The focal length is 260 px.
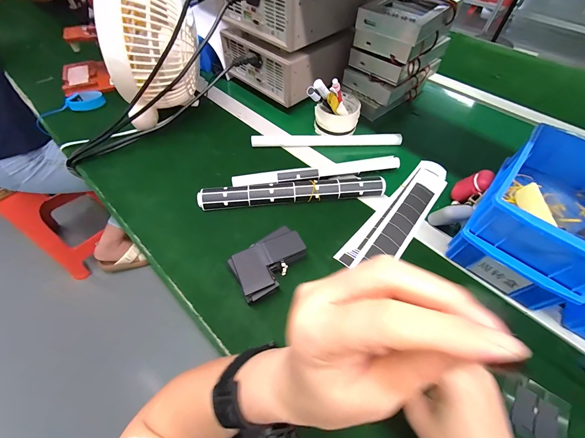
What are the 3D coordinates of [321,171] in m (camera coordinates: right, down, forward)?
(0.051, -0.083, 0.448)

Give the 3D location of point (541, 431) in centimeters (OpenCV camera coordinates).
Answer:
(25.7, 22.1, 26.8)

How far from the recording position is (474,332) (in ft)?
0.288

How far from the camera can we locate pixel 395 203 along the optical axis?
1.392 feet

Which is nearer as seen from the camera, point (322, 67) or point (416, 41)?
point (416, 41)

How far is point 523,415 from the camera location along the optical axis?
27.6 cm

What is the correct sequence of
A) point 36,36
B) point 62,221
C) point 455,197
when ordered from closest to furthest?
point 455,197, point 36,36, point 62,221

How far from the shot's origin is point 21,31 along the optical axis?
725 mm

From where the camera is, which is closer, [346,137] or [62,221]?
[346,137]

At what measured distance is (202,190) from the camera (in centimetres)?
40.6

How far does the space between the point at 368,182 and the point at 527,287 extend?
0.796 ft

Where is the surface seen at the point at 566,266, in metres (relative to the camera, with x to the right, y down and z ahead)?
(0.286, 0.050, 0.272)

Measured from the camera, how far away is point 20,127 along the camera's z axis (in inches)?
26.39

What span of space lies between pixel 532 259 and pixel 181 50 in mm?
592

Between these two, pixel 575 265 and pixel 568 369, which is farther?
pixel 568 369

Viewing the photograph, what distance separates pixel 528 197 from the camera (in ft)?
1.090

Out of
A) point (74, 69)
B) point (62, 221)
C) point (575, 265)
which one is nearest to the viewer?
point (575, 265)

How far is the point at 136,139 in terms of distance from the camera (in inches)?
19.95

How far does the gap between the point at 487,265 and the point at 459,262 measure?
0.112 feet

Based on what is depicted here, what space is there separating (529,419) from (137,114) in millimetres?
694

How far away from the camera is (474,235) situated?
1.063 ft

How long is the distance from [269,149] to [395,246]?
11.50 inches

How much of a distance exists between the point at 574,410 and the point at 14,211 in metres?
1.360
